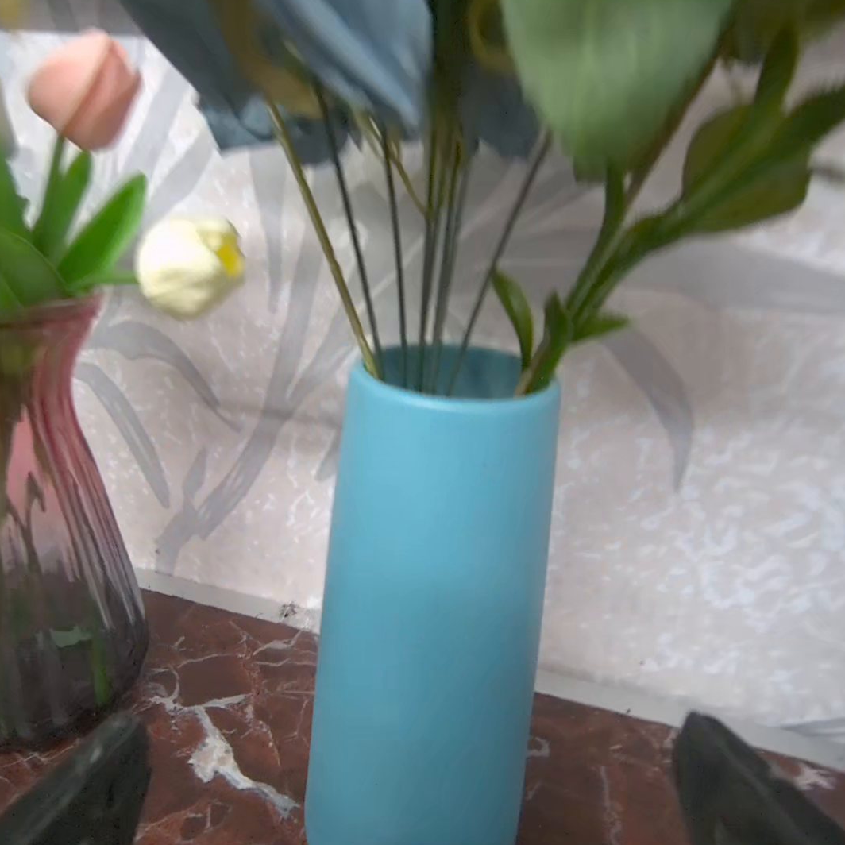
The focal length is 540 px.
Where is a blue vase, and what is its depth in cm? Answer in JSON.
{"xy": [448, 466], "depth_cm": 16.1}
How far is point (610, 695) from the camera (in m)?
0.356
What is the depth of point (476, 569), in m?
0.174
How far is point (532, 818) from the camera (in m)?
0.271
